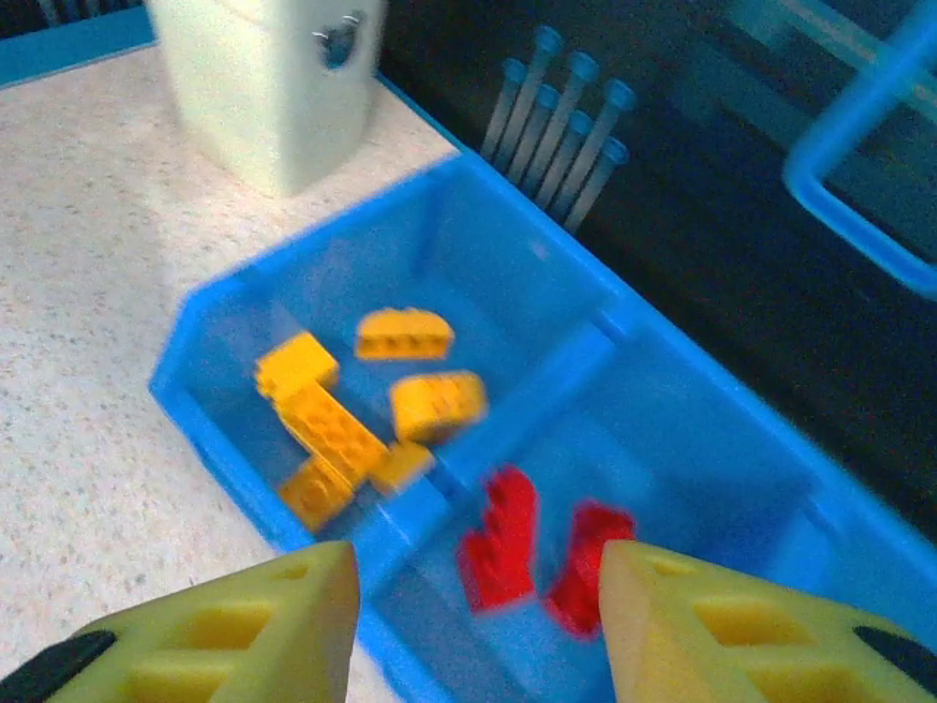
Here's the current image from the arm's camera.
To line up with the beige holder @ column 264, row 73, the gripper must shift left.
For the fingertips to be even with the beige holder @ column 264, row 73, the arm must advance 33.7 cm.
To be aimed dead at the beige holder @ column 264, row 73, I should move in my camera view up.
